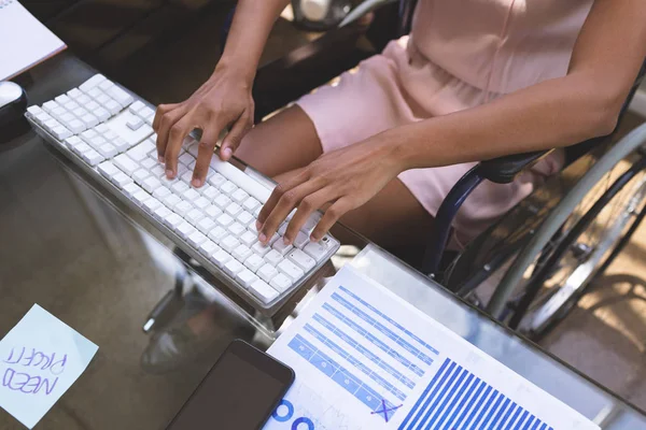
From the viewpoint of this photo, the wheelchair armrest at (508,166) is 42.4 in away.
